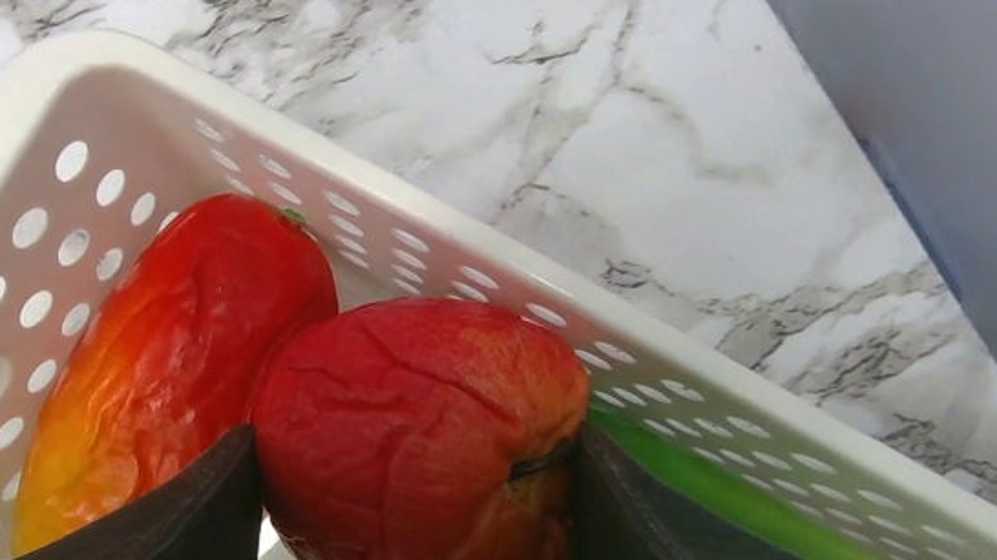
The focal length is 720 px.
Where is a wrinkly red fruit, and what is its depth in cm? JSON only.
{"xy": [398, 409], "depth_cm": 11.6}
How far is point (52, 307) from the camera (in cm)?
14.2
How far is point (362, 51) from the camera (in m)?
0.210
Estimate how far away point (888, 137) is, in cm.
22.8
